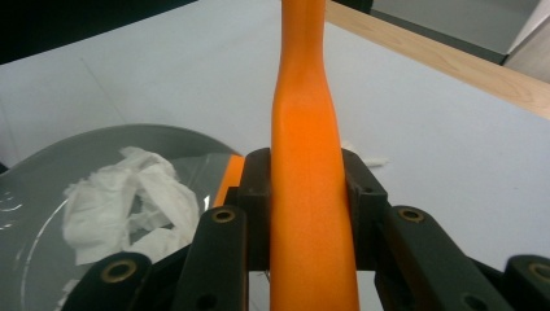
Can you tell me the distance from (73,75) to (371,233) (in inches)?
15.14

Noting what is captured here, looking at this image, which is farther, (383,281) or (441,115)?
(441,115)

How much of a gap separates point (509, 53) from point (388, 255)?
70.50 inches

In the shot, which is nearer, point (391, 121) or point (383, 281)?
point (383, 281)

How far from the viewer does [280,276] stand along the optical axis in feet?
0.23

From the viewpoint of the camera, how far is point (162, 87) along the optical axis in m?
0.31

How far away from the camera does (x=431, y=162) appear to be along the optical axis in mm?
234

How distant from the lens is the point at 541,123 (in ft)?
0.84

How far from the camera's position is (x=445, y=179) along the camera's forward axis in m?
0.22

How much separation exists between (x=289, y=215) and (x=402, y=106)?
24.4cm

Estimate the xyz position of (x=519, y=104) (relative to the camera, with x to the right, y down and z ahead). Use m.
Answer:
(0.265, -0.055, 0.303)

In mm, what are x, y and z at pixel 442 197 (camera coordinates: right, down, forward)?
(128, 32, 213)

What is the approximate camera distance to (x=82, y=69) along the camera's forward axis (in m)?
0.34

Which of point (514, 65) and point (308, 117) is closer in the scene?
point (308, 117)

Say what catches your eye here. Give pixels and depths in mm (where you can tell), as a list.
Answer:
- spatula (305, 130): 96 mm
- tissue (130, 195)
- small white scrap (371, 160)

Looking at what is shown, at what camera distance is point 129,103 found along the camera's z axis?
0.970 feet

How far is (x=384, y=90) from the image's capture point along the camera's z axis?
29.6cm

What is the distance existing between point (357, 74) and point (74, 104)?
30.7 cm
